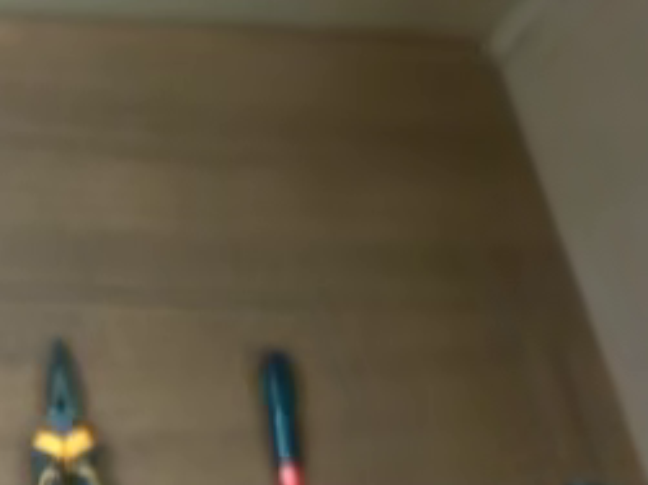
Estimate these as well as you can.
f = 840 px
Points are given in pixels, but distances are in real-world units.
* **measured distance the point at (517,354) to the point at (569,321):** 2.3 inches
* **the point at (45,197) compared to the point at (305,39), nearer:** the point at (45,197)
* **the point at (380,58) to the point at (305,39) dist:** 2.7 inches
